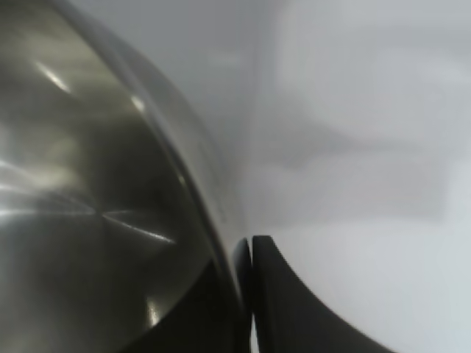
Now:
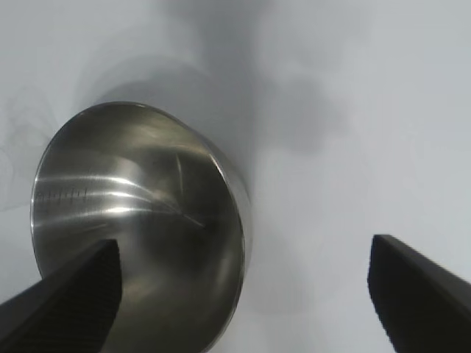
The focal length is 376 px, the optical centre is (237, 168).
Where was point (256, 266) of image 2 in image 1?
hidden
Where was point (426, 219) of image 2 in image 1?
out of view
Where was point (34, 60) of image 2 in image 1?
out of view
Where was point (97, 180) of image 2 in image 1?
out of view
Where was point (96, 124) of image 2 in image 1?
out of view
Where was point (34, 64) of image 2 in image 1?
out of view
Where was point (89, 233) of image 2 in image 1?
out of view
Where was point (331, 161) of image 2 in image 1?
[451, 110]
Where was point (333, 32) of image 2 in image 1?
out of view
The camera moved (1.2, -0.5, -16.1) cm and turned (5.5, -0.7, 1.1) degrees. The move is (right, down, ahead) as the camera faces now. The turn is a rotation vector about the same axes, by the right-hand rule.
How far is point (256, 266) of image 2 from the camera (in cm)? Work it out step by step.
Match in image 1: hidden, so can't triangulate
Depth ≈ 35.0 cm
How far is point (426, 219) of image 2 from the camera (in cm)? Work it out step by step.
Match in image 1: out of view, so can't triangulate
Depth ≈ 29.7 cm
